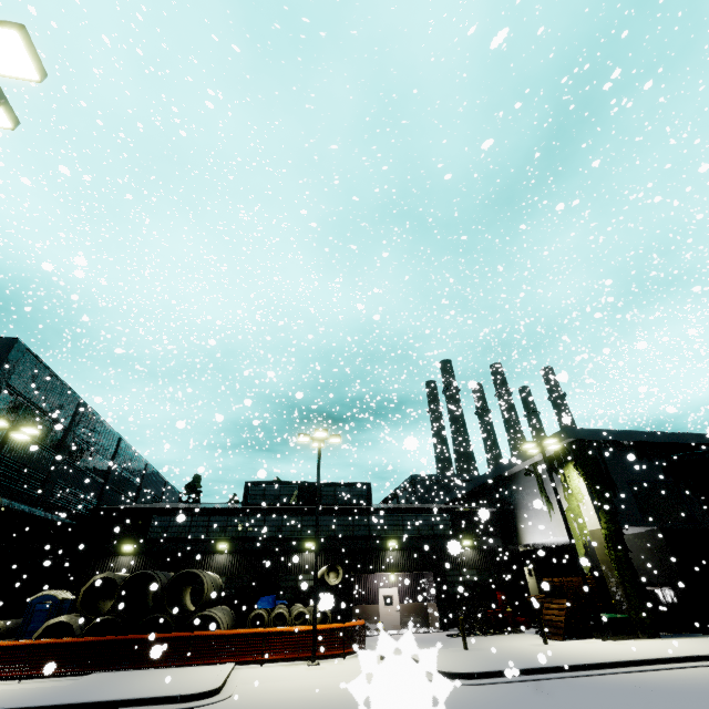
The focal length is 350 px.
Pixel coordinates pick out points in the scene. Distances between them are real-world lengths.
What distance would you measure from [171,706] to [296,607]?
10.5m

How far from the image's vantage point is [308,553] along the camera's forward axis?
82.8ft

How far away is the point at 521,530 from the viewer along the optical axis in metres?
27.5

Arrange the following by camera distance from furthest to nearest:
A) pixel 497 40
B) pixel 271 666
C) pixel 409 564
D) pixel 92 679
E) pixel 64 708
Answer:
pixel 409 564
pixel 271 666
pixel 92 679
pixel 64 708
pixel 497 40

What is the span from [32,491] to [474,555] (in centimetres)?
3067

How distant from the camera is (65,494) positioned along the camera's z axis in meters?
25.9

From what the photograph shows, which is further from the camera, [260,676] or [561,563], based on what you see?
[561,563]

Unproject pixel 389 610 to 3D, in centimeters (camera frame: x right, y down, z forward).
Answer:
(244, 1795, 2481)

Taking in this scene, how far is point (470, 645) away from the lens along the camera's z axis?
18391 mm

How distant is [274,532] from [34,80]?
2644 cm

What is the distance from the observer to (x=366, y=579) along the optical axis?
26.7 metres

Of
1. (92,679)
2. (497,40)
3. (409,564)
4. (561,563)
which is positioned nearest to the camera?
(497,40)

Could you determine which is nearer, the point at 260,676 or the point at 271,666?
the point at 260,676

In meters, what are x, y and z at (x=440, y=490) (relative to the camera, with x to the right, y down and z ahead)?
(12.23, 19.33, 50.50)

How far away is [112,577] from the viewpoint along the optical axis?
1823cm

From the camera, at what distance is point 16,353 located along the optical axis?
2014cm

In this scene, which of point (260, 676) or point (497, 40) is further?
point (260, 676)

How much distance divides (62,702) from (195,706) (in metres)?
3.72

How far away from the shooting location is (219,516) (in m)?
25.7

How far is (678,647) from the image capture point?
15.1 meters

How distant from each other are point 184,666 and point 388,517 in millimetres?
16206

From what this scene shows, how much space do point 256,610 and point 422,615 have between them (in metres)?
13.9

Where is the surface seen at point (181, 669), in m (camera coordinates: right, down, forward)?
(-6.88, 12.51, 14.07)
